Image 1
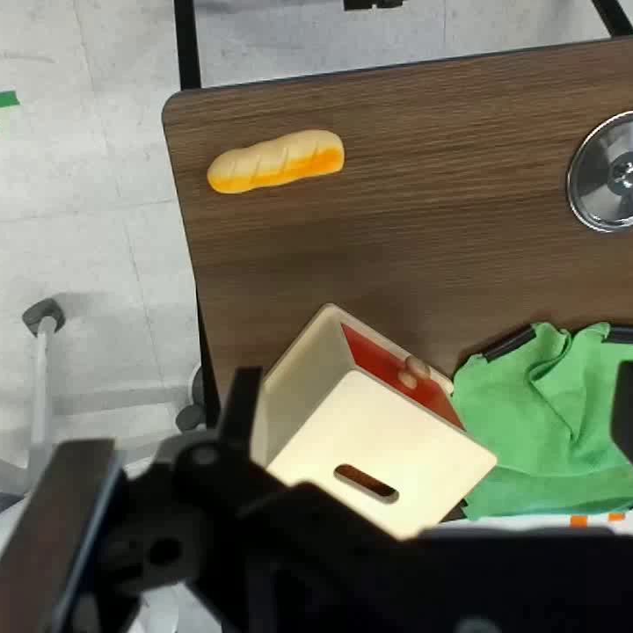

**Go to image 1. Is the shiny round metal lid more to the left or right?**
right

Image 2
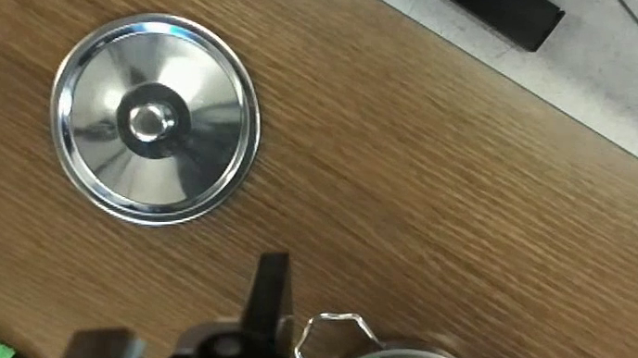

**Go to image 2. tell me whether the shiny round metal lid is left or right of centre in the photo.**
left

